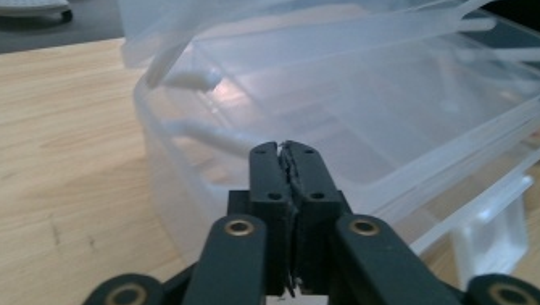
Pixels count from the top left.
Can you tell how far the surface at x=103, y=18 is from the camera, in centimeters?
175.5
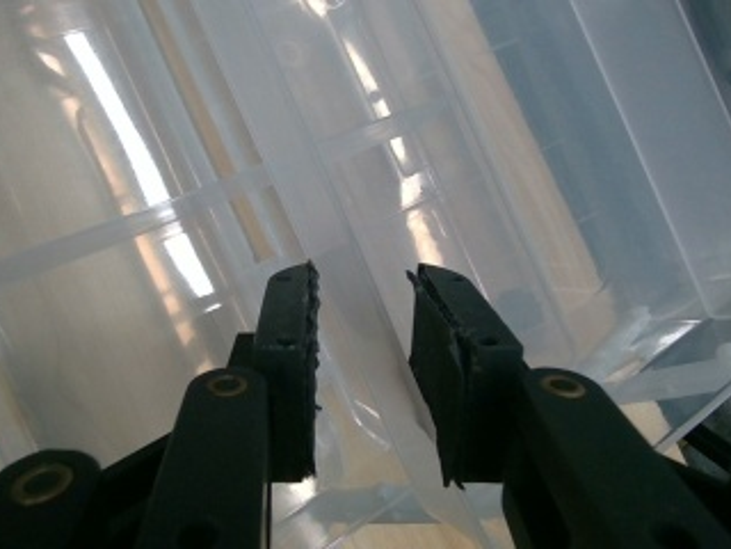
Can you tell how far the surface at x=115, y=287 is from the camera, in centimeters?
27.4
